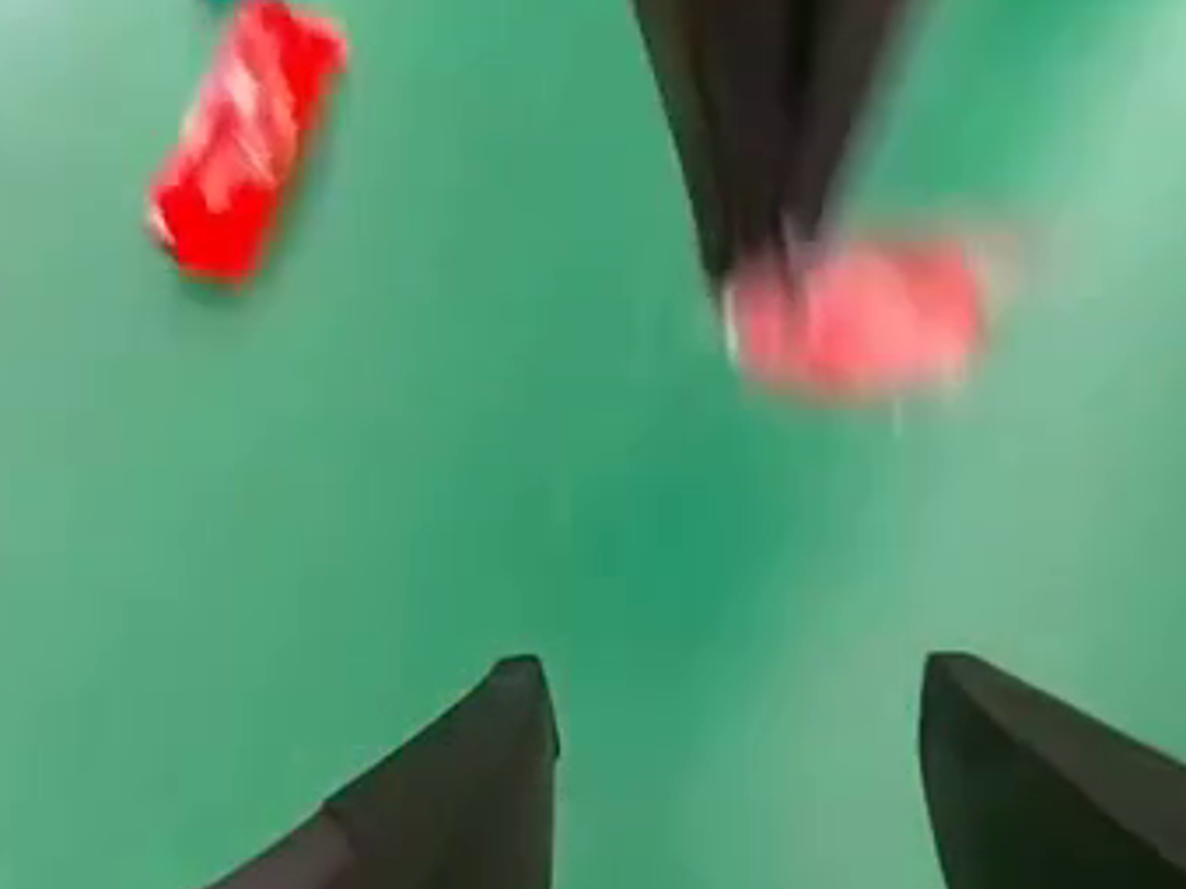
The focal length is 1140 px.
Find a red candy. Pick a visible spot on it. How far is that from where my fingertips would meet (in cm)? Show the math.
Where the fingertips would meet: at (732, 729), depth ~ 10.9 cm
Red candy: at (218, 190), depth ~ 31.1 cm
Ahead = object depth - fingertip depth = 31.1 - 10.9 = 20.2 cm
Right of the fingertips ~ -12.1 cm
Down from the fingertips ~ -11.3 cm
Total distance = sqrt(ahead**2 + right**2 + down**2) = sqrt(20.2**2 + (-12.1)**2 + (-11.3)**2) = 26.1 cm
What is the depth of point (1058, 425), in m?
0.301
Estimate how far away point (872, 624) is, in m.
0.284
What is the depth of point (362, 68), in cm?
34.2
